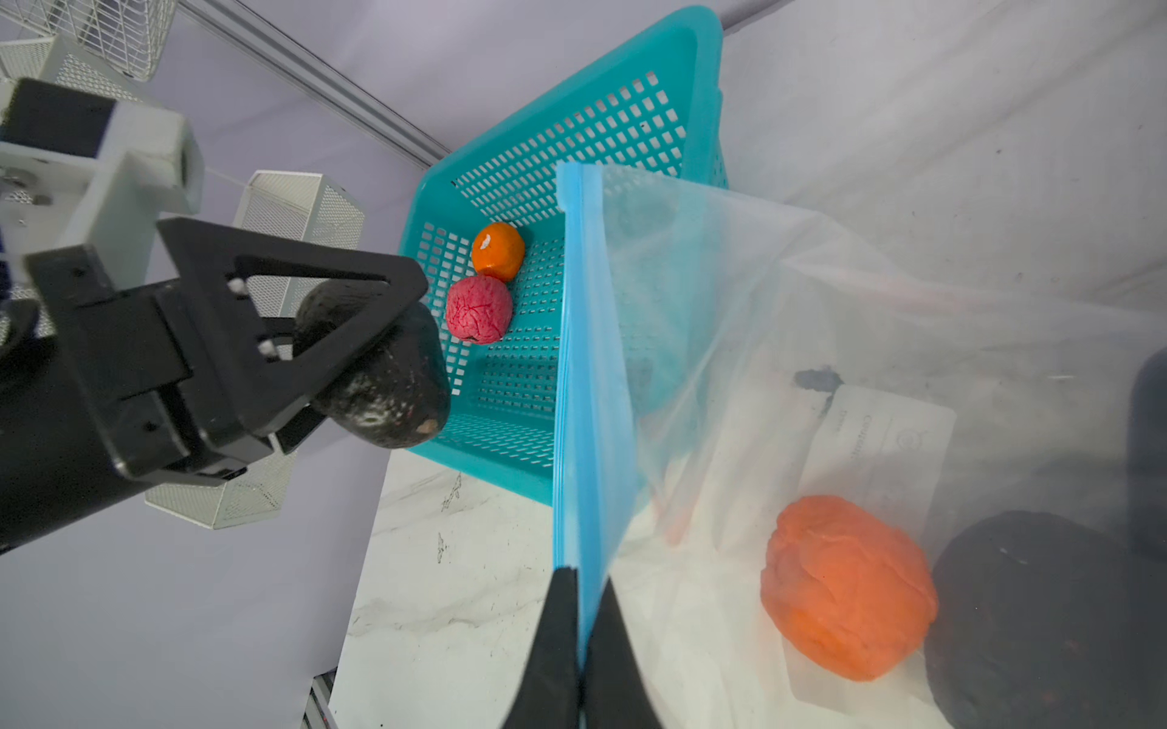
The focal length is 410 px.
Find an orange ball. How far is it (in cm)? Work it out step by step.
Location: (500, 249)
Edge pixels: (474, 242), (523, 258)
Size in the image = √((523 − 474)² + (258 − 242)²) = 52 px
True size ≈ 5.6 cm
Distance = focal length × true size / size in the image = 410 × 5.6 / 52 = 44.2 cm
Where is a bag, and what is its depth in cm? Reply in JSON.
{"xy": [986, 401], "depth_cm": 18.5}
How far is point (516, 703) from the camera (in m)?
0.06
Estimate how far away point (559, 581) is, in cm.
8.5
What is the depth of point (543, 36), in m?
0.42
